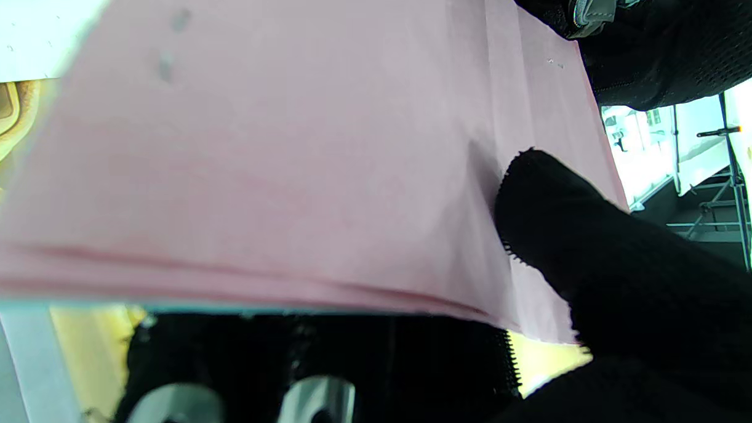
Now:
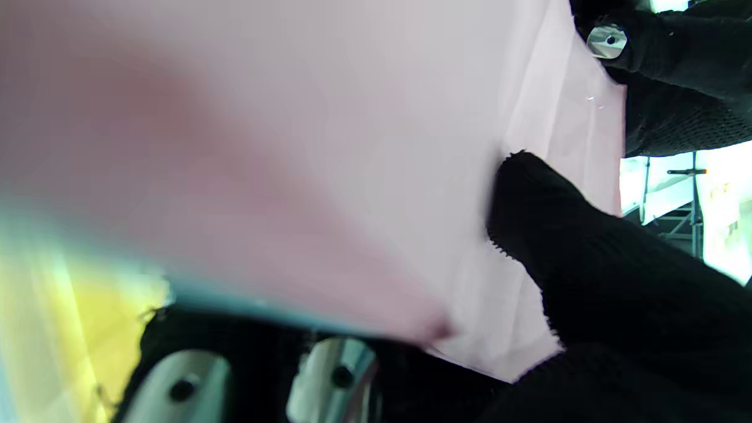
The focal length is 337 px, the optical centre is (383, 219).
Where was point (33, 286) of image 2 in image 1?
[92, 314]
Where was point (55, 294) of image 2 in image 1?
[112, 319]
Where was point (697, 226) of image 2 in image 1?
[739, 188]
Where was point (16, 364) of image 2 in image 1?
[85, 388]
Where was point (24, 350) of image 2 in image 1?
[91, 374]
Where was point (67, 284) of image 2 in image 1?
[122, 310]
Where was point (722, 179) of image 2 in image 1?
out of view
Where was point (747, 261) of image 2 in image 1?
out of view
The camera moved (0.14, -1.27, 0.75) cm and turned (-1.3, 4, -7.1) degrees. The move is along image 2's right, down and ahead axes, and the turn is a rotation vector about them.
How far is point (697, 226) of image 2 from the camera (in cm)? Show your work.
Match in image 1: (739, 188)
Lens distortion: too large to triangulate
Depth: about 119.3 cm
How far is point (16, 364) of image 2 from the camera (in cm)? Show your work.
Match in image 1: (85, 388)
Lens distortion: too large to triangulate
Depth: about 30.8 cm
